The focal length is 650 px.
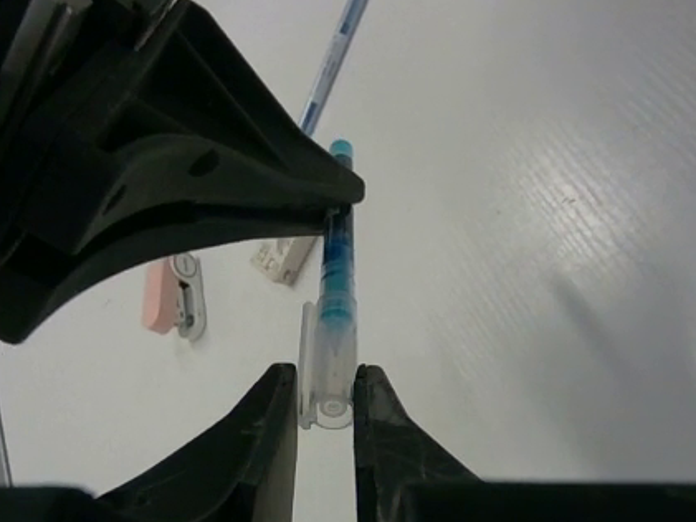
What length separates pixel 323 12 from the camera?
18.28 inches

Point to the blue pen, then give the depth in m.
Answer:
(339,261), 0.179 m

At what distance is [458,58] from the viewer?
0.383 metres

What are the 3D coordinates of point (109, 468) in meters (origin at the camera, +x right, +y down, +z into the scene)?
(-0.196, 0.170, 0.517)

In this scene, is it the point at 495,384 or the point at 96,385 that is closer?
the point at 495,384

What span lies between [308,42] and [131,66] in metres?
0.350

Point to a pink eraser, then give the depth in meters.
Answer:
(159, 298), 0.457 meters

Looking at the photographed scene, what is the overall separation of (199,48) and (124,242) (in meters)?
0.068

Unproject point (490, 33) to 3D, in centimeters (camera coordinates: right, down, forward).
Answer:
(8.0, -12.7, 37.2)

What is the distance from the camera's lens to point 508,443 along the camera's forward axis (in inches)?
12.31

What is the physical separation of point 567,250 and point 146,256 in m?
0.220

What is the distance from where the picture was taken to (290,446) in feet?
0.397

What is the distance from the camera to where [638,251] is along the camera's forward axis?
0.295m

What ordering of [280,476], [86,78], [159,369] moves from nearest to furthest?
[280,476]
[86,78]
[159,369]

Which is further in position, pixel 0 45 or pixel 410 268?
pixel 410 268

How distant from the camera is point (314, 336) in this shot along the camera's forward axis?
0.510ft

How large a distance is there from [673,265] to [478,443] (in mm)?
126

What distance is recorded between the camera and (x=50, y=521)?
0.035 m

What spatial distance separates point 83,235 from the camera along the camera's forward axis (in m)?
0.118
